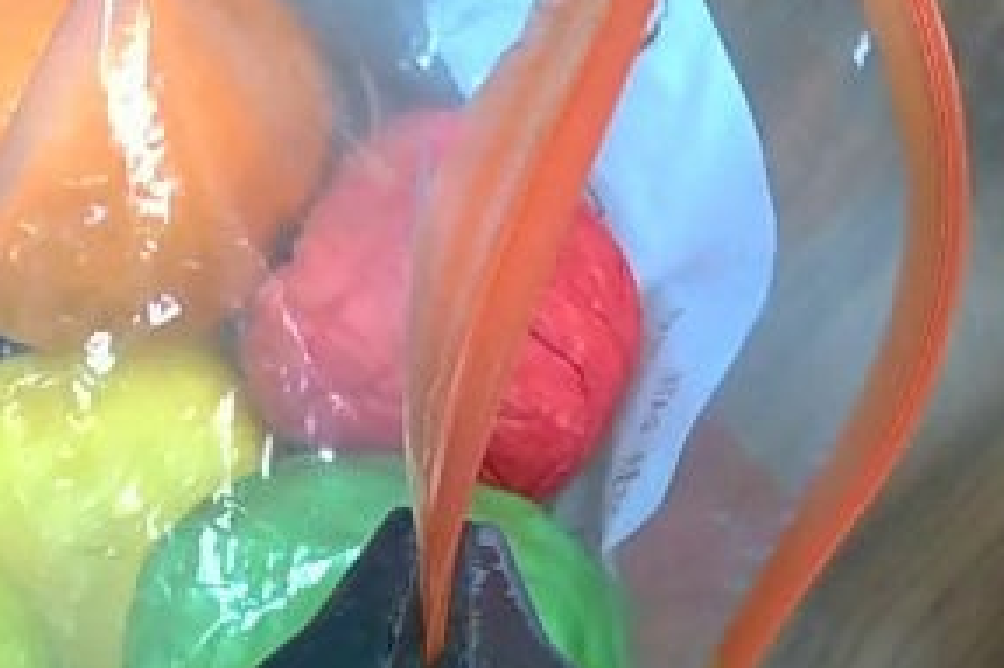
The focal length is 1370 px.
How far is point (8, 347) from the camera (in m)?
0.219
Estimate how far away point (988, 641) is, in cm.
31.0
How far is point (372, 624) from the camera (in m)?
0.109
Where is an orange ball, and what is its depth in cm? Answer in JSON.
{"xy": [169, 148], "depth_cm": 21.1}
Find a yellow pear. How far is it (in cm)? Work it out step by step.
Position in the image: (75, 456)
Opposite edges: (5, 566), (221, 362)
Span in the image = sqrt((221 - 5)^2 + (566 - 362)^2) = 297 px
Actual span ≈ 4.4 cm
Depth = focal length * actual span / span in the image = 1370 * 4.4 / 297 = 20.3 cm
